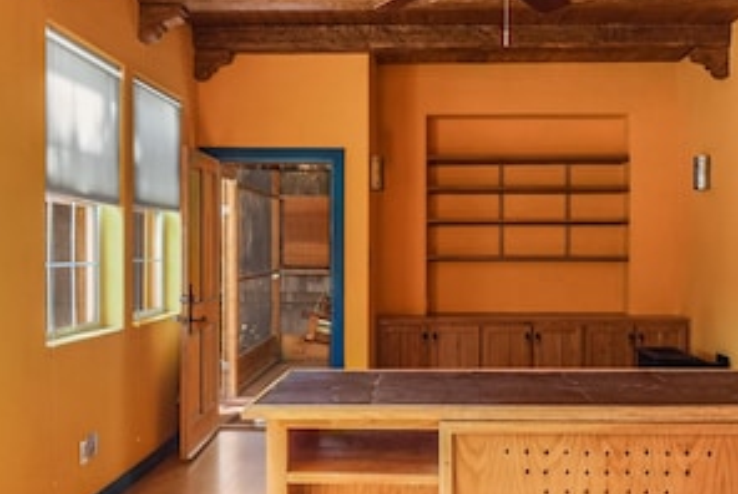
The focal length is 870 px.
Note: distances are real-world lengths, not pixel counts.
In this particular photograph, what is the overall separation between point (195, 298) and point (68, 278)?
1.11 meters

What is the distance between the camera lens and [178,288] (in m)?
6.02

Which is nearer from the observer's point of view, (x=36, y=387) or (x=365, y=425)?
(x=365, y=425)

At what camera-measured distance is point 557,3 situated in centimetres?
365

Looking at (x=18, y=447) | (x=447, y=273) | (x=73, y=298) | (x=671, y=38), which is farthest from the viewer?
(x=447, y=273)

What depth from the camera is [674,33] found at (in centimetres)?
610

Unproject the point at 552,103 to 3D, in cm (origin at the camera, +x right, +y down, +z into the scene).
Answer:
(152, -118, 711)

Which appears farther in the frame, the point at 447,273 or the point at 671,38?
the point at 447,273

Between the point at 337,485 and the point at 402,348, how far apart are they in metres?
4.30

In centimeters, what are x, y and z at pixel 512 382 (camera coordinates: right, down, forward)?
(46, 43, 272)

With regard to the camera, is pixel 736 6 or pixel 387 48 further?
pixel 387 48

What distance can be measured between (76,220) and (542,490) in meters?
3.31

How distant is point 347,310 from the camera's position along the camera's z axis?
21.2ft

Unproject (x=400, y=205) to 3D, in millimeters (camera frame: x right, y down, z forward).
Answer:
(270, -340, 7219)

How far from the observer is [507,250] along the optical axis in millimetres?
7256

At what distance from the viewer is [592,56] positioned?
6.88 metres

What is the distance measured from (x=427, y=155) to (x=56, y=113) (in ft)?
11.7

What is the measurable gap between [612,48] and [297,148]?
2.43 meters

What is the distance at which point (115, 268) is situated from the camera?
5.02 m

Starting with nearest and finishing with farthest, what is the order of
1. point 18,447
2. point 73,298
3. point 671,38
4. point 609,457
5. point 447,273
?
1. point 609,457
2. point 18,447
3. point 73,298
4. point 671,38
5. point 447,273

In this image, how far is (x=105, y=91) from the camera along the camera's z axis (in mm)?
4895

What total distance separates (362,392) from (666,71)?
5.45m

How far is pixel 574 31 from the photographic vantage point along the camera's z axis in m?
6.10
